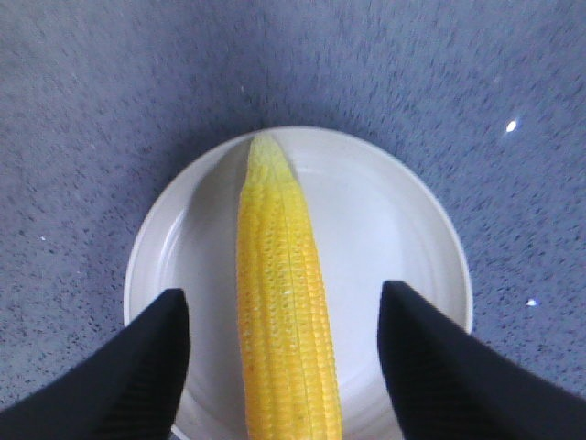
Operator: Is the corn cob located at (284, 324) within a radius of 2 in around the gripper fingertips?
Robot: nope
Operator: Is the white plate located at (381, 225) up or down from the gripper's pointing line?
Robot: You'd move down.
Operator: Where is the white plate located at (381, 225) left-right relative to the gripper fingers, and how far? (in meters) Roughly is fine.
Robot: Should be 0.06 m to the right.
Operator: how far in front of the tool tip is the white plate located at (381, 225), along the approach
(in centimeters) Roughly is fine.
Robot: 15 cm more.
